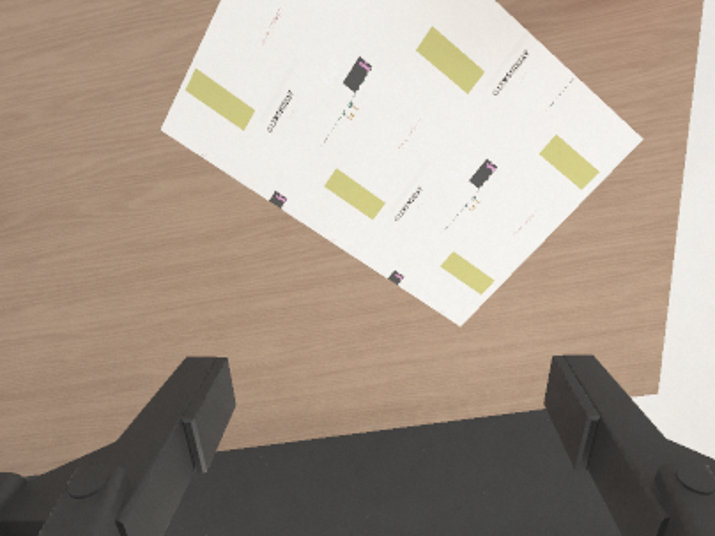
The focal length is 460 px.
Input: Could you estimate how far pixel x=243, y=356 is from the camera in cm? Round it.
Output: Approximately 46 centimetres.
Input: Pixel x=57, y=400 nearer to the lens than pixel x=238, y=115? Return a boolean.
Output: False
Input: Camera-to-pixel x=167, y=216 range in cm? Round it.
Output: Approximately 40 centimetres.
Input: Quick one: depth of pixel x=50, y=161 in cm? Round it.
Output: Approximately 39 centimetres.
